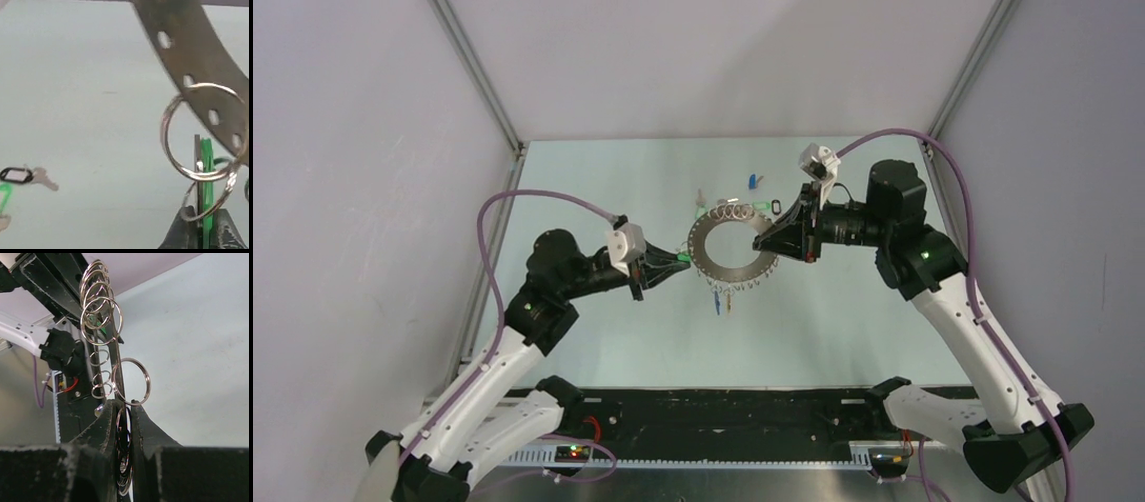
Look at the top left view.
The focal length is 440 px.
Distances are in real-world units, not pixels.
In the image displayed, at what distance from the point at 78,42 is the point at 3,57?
12.7 centimetres

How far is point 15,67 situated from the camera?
0.777 metres

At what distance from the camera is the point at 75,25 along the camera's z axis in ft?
2.732

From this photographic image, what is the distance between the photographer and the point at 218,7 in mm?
777

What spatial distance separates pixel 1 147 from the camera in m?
0.648

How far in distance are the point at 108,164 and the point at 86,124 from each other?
0.087 metres

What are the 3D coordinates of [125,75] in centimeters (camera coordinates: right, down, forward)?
(0.5, -7.5, 70.1)

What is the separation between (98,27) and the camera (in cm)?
81.4

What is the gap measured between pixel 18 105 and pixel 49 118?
0.066 m

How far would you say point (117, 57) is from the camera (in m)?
0.740

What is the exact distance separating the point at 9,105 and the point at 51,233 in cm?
25.2

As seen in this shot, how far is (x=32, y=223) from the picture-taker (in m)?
0.541

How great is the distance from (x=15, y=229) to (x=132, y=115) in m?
0.216

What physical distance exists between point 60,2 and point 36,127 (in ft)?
1.096

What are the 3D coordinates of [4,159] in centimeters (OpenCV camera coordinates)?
(-15.6, 4.8, 62.9)

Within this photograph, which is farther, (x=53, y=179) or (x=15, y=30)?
(x=15, y=30)

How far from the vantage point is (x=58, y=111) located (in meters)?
0.675

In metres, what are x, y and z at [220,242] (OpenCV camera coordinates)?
(0.023, 0.029, 0.104)

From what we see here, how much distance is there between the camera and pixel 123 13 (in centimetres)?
82.7
